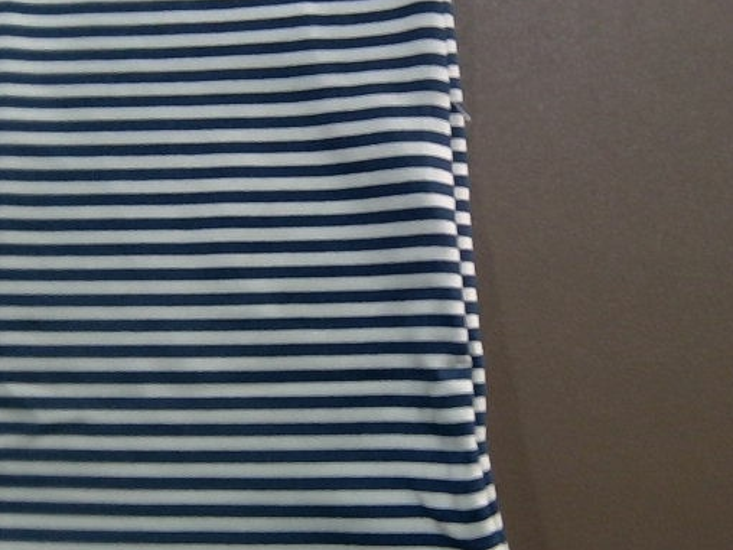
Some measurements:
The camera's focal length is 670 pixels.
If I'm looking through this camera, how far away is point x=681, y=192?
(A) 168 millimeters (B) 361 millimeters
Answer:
(A) 168 millimeters
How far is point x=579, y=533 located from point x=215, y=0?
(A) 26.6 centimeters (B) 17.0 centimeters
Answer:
(B) 17.0 centimeters
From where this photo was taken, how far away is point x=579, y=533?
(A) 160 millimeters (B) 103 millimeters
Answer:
(A) 160 millimeters
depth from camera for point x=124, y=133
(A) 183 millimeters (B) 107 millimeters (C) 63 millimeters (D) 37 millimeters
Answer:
(A) 183 millimeters
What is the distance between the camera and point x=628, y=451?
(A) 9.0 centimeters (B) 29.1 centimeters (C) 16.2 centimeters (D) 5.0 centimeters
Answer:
(C) 16.2 centimeters
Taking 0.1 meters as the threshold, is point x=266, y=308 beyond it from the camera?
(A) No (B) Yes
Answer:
(B) Yes
